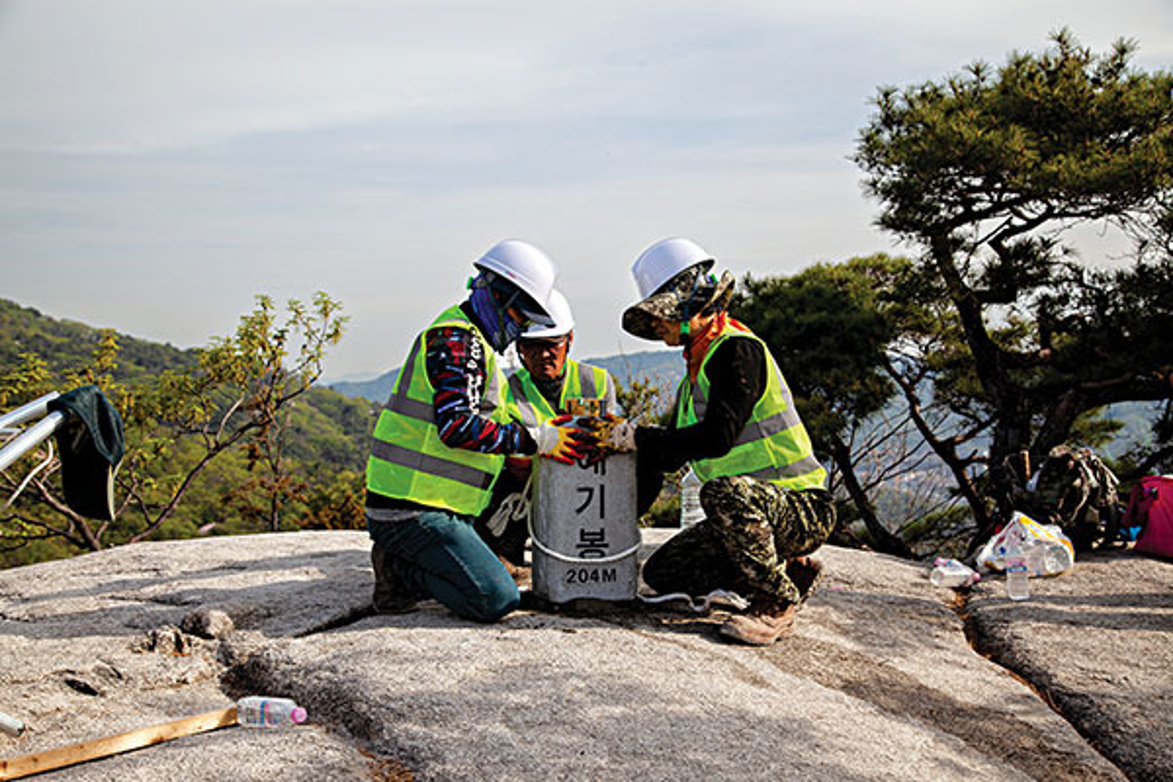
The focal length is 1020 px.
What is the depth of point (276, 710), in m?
3.363
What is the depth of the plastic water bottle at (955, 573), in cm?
598.8
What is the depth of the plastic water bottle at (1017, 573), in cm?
565.8
